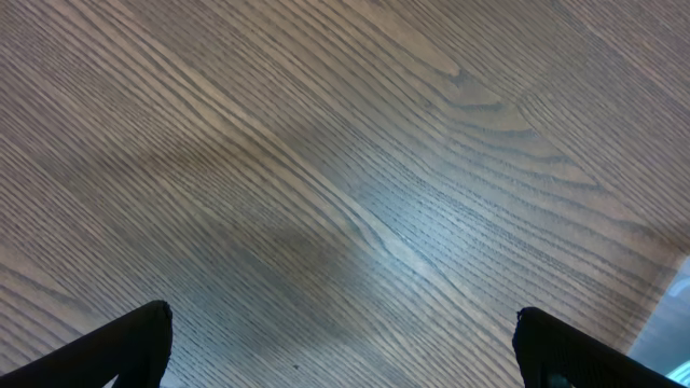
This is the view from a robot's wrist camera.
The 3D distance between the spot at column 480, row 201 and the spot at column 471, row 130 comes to 50 mm.
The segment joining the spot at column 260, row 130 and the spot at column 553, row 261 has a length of 225 mm.
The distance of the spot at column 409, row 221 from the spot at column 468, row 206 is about 44 mm.
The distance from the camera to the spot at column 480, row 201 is 246 mm.
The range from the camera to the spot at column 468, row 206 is 245 mm.
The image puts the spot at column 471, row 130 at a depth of 248 mm.
